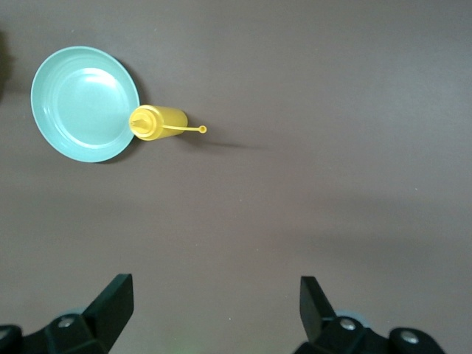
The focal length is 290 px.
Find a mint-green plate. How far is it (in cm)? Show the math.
Location: (84, 94)
Edges: (73, 159), (94, 48)
Apparent span = √((94 − 73)² + (159 − 48)²) = 113 px
Physical span ≈ 19.9 cm
Depth = focal length × physical span ÷ apparent span = 290 × 19.9 ÷ 113 = 51.1 cm
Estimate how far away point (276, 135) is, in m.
0.513
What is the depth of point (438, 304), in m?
0.564
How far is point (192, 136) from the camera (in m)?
0.525
